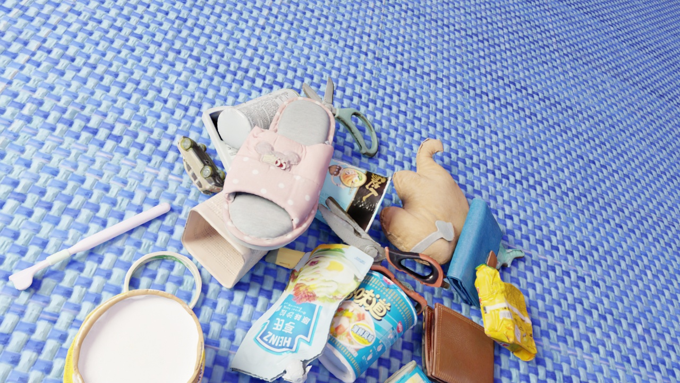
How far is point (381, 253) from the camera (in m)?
0.63
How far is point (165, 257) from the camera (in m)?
0.56
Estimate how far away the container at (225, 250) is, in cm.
61.2
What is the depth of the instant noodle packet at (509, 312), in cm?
68.3
